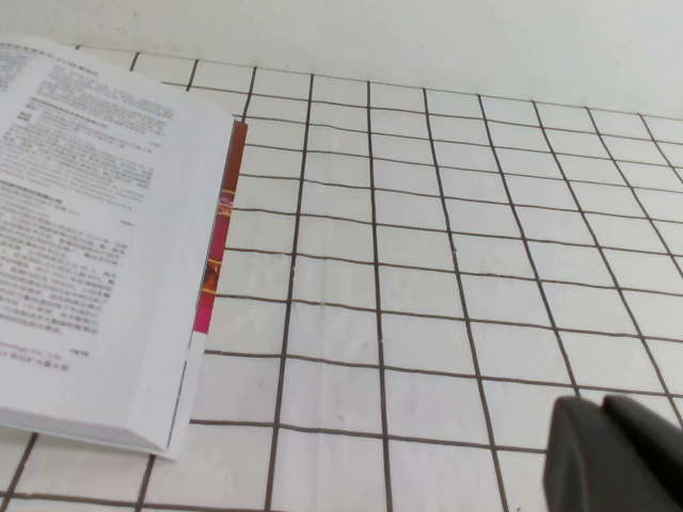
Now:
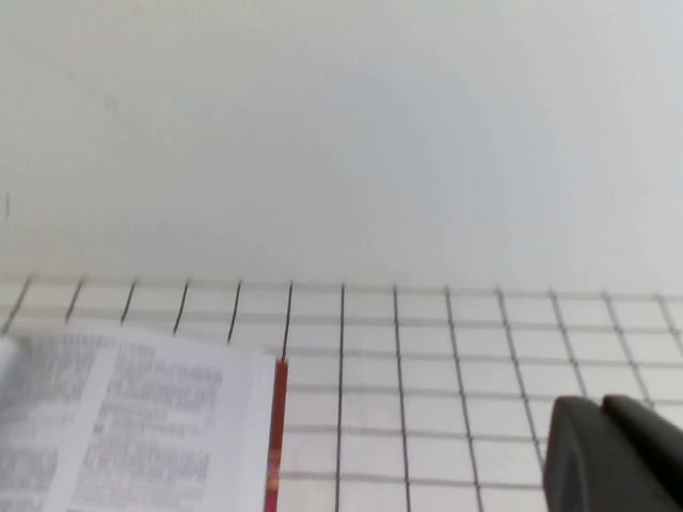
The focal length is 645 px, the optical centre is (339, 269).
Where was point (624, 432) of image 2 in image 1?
on the gripper
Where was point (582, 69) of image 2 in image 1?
out of view
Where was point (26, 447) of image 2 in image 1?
out of view
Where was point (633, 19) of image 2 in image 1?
out of view
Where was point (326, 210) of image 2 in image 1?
out of view
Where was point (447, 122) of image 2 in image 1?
out of view
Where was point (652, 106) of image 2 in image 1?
out of view
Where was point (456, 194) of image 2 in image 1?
out of view
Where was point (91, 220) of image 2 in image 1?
out of view
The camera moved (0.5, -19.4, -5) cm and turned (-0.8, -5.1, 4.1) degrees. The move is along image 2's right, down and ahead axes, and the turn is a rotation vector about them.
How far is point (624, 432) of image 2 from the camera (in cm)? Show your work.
In image 1: it moves with the camera, so can't triangulate
Estimated depth ≈ 9.9 cm
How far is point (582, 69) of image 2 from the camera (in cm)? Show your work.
In image 1: out of view, so can't triangulate
Estimated depth ≈ 44.9 cm
